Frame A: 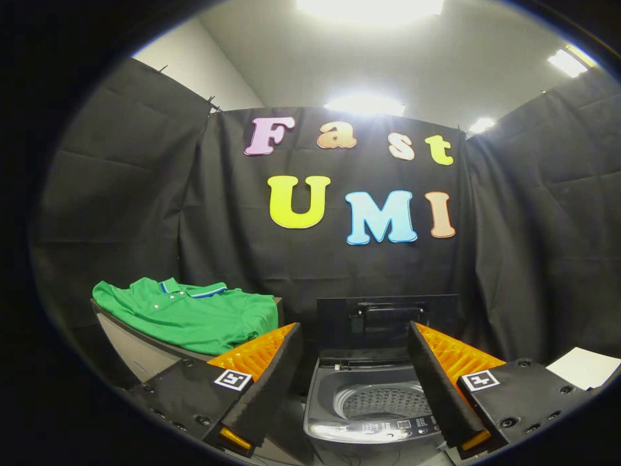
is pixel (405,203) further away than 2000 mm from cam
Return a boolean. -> false
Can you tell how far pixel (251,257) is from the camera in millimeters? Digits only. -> 1068
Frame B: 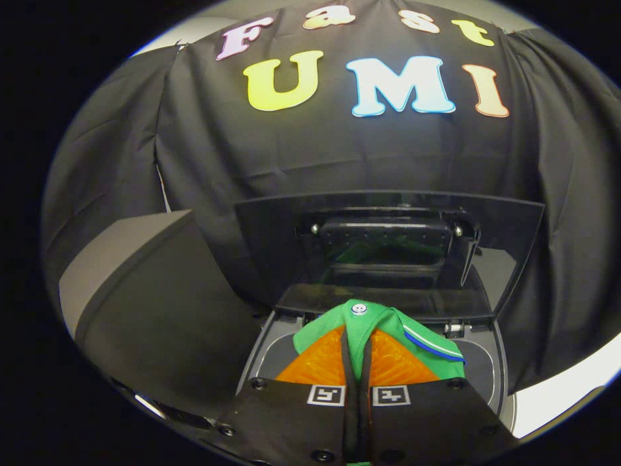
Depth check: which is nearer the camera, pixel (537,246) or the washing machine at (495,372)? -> washing machine at (495,372)
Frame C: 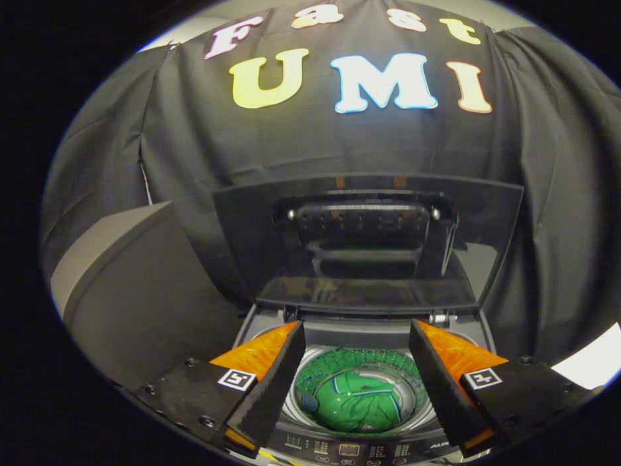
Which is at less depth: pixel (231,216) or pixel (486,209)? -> pixel (486,209)
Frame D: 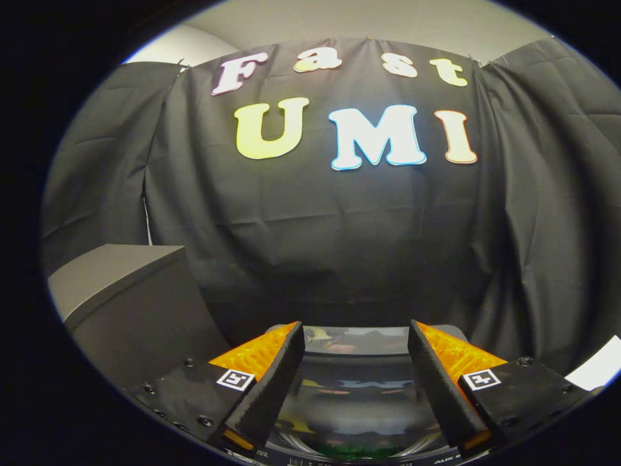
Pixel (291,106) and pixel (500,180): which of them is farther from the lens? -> pixel (291,106)
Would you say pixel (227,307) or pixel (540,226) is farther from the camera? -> pixel (227,307)
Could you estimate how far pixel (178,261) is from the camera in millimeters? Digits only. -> 296
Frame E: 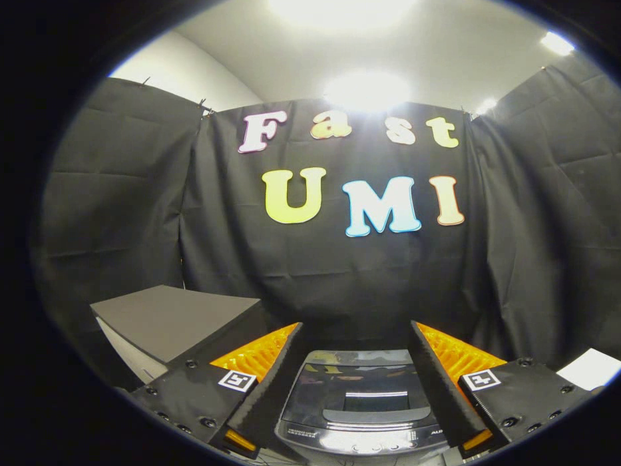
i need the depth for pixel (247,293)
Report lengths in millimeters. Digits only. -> 1064
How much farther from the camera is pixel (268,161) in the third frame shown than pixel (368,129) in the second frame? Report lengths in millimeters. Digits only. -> 128
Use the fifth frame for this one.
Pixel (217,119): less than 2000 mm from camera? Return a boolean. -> true
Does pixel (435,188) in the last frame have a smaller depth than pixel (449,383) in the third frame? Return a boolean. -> false
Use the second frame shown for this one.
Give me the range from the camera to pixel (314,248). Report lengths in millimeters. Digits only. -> 271
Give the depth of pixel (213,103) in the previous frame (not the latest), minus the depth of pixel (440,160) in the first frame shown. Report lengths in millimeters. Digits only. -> -350
